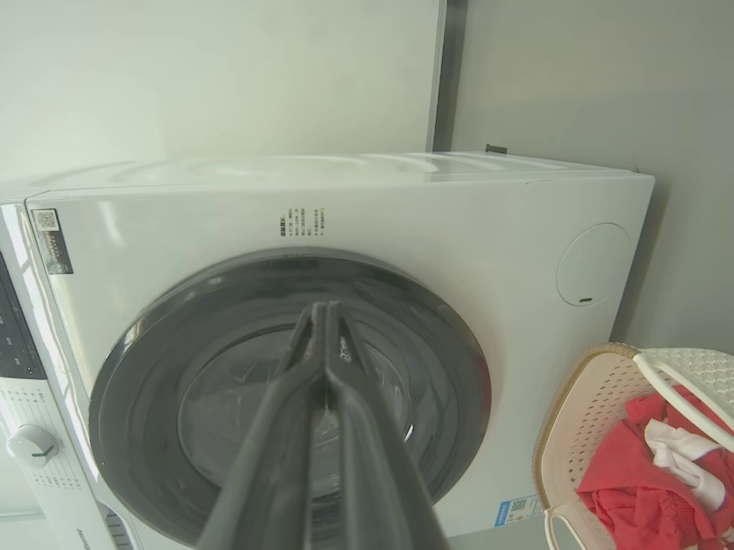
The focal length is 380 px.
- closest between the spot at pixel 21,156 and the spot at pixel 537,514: The spot at pixel 537,514
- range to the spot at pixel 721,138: 436 millimetres
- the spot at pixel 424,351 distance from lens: 453 millimetres
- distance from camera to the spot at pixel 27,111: 841 millimetres
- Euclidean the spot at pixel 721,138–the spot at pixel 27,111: 1269 millimetres
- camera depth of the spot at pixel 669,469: 400 millimetres
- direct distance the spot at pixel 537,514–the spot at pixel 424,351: 435 millimetres
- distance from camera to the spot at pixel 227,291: 378 millimetres
